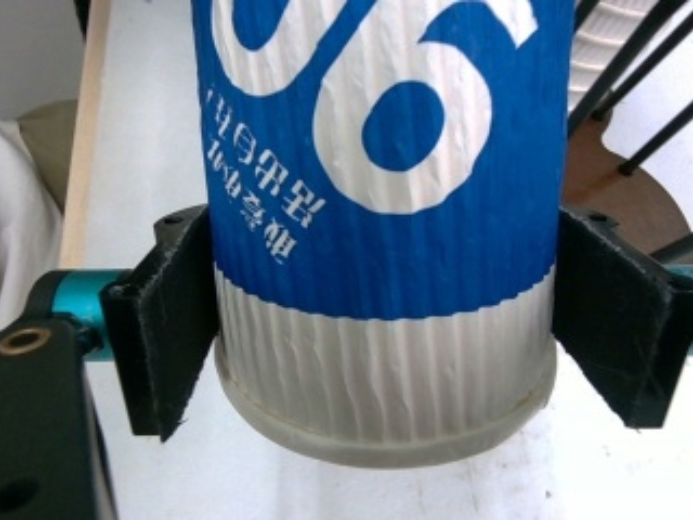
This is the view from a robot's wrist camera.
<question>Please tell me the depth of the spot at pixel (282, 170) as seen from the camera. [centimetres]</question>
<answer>7.1</answer>
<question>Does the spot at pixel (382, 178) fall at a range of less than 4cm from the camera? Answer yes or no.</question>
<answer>no</answer>
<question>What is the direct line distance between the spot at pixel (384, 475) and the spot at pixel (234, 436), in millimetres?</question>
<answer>65</answer>
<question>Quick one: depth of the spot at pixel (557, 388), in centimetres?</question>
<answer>22.2</answer>
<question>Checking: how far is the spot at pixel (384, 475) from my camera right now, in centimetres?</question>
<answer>19.8</answer>
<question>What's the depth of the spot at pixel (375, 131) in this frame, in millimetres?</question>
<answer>65</answer>
